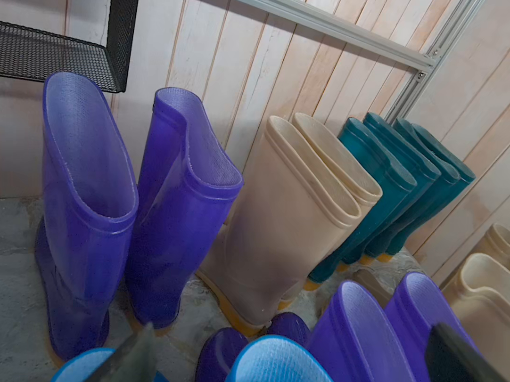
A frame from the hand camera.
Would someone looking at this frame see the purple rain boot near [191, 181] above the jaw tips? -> yes
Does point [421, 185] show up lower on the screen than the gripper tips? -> no
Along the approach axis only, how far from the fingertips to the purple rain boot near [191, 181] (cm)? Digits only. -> 16.6
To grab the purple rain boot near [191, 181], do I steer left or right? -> left
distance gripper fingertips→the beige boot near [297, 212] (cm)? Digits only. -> 25.5
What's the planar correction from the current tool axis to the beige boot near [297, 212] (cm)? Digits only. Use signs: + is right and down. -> [0.7, 12.0]
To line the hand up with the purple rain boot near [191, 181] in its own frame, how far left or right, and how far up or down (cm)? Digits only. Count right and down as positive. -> [-8.4, 4.7]
